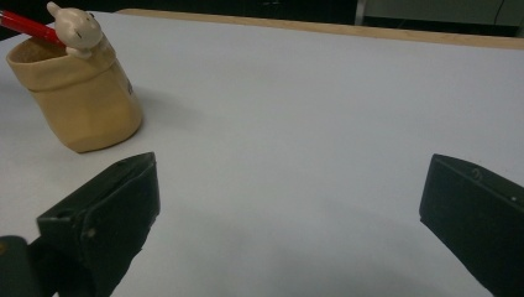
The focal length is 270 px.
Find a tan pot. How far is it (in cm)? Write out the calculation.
Location: (80, 89)
Edges: (42, 111), (118, 61)
Apparent size = √((118 - 42)² + (111 - 61)²) = 91 px
Physical size ≈ 6.5 cm
Distance = focal length · physical size / apparent size = 270 · 6.5 / 91 = 19.3 cm
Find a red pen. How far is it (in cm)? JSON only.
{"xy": [14, 21], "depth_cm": 20.0}
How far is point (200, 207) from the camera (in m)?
0.18
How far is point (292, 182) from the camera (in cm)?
18.5
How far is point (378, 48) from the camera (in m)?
0.33
